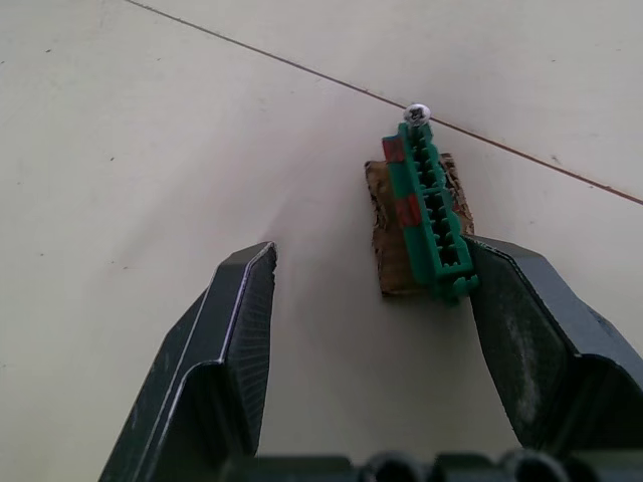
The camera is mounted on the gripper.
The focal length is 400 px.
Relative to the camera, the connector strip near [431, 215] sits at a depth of 4 inches.
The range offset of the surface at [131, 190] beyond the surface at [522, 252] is 2 inches.
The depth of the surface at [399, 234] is 4 inches.
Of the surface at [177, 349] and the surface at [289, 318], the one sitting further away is the surface at [289, 318].
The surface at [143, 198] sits 5 inches from the camera.
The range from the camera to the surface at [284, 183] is 5 inches.
